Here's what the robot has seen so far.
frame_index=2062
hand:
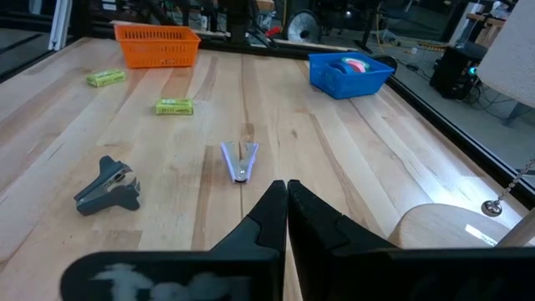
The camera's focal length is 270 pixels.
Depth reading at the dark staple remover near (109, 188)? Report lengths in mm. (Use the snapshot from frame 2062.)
245 mm

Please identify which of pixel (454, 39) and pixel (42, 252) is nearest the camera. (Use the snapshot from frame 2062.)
pixel (42, 252)

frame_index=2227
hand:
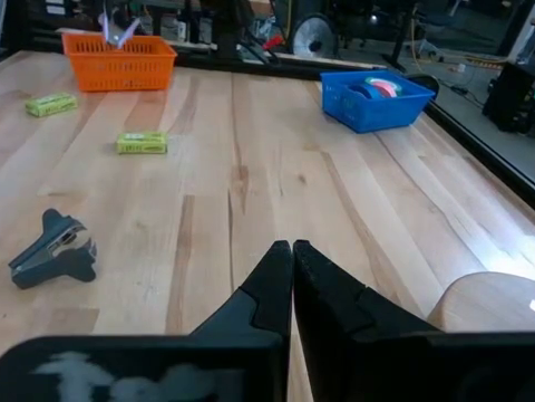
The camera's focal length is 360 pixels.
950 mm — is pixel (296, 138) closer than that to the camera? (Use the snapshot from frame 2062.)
yes

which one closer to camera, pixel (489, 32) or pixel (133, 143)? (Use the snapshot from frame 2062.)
pixel (133, 143)

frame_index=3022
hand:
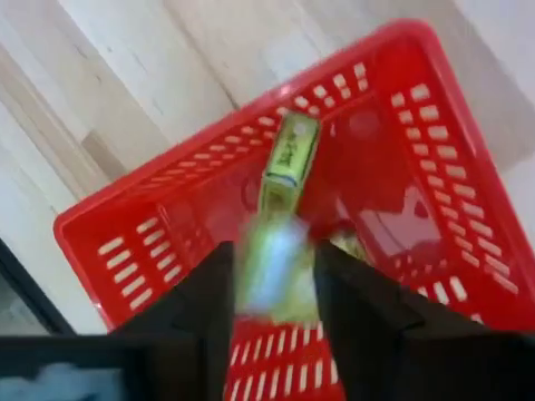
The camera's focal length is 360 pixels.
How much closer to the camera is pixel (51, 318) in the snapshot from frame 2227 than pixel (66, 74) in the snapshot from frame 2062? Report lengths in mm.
237 mm

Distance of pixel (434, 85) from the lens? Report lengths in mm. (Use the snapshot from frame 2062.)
3215 mm

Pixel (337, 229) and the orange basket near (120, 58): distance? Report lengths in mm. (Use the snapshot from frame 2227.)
393 mm

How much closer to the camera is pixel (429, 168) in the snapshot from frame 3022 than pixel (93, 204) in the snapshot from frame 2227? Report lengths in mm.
168 mm

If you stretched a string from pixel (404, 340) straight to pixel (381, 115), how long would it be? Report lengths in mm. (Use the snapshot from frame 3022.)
123 mm

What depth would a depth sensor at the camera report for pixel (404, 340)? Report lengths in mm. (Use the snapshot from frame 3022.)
58 mm

